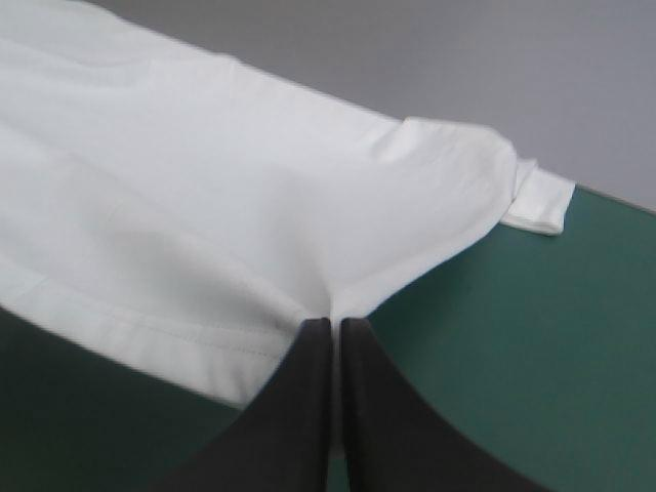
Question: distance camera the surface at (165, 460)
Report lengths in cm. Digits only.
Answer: 35.4

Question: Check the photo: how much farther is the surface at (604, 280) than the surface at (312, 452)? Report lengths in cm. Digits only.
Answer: 36.7

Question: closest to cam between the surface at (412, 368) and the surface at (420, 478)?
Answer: surface at (420, 478)

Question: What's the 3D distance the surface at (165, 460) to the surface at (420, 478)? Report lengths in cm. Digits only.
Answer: 34.5

